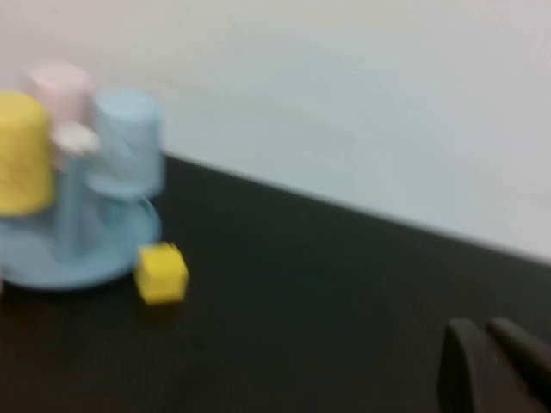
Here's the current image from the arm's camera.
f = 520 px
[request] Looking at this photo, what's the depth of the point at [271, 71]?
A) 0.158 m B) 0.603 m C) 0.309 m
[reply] B
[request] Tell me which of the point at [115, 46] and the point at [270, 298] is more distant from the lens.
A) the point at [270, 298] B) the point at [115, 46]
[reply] B
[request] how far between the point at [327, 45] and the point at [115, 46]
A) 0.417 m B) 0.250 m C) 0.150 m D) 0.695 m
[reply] B
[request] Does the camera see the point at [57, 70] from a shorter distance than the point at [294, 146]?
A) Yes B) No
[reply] A
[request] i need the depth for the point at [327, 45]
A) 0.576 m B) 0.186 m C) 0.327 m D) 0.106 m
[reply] A
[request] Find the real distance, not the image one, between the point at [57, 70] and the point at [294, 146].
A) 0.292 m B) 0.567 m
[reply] A
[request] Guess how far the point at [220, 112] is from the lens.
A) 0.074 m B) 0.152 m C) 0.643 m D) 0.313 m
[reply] C
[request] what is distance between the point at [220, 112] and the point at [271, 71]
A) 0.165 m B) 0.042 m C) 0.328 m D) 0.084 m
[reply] D
